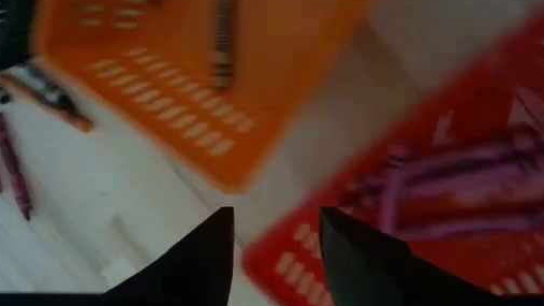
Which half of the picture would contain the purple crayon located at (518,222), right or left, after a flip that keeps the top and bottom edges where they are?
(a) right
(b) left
(b) left
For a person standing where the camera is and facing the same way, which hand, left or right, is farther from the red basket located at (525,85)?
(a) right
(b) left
(b) left
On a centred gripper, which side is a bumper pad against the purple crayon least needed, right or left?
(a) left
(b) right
(a) left
